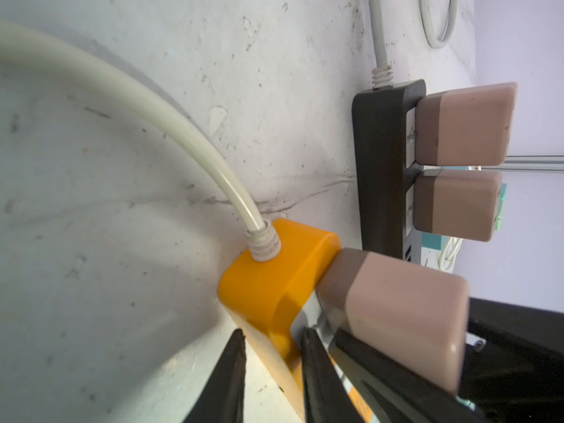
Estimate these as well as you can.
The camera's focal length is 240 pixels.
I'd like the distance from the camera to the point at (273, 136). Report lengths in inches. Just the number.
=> 4
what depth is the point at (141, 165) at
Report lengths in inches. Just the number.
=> 3
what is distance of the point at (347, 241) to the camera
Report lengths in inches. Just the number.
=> 7
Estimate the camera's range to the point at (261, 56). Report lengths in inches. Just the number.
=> 4
